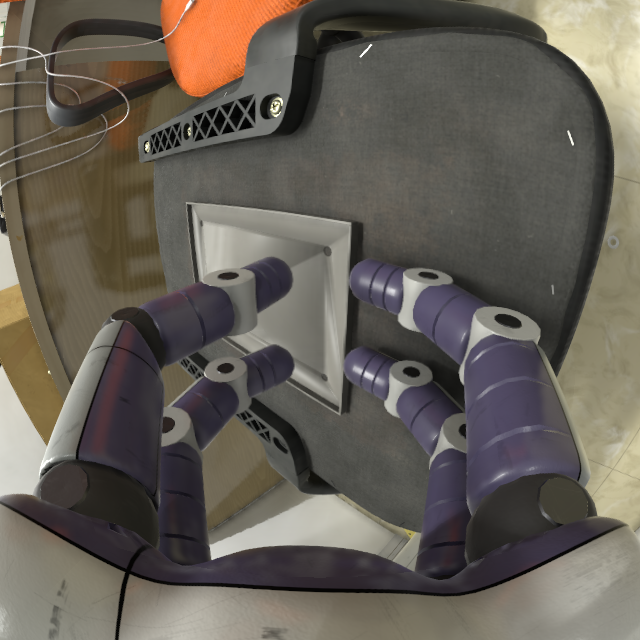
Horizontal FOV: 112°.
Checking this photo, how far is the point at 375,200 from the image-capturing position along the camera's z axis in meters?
0.189

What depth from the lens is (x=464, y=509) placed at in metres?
0.100

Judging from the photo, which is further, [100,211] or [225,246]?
[100,211]

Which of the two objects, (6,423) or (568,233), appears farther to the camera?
(6,423)

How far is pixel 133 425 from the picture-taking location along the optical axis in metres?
0.068

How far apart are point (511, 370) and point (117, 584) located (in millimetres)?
102

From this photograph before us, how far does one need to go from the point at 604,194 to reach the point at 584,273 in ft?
0.131

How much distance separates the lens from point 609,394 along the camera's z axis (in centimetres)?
48.5

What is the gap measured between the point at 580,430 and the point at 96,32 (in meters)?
1.395

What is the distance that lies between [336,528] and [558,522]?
4.661ft

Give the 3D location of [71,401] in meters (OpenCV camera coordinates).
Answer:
(-0.064, 0.021, 0.065)

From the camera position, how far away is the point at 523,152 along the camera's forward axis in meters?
0.121

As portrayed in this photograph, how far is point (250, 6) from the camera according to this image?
281mm

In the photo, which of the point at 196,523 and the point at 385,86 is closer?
the point at 196,523

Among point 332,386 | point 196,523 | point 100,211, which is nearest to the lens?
point 196,523

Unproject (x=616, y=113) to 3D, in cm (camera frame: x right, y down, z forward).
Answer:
(51.9, -36.1, 32.0)

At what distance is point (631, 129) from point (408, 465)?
2.144 ft

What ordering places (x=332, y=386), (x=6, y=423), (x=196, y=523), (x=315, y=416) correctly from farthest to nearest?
(x=6, y=423) > (x=315, y=416) > (x=332, y=386) > (x=196, y=523)

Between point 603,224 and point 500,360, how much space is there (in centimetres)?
10.1

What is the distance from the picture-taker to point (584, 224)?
0.112m

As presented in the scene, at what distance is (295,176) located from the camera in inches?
8.93

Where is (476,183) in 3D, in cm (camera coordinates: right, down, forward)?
(8.0, -6.9, 14.4)

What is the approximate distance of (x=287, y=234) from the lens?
0.825 feet
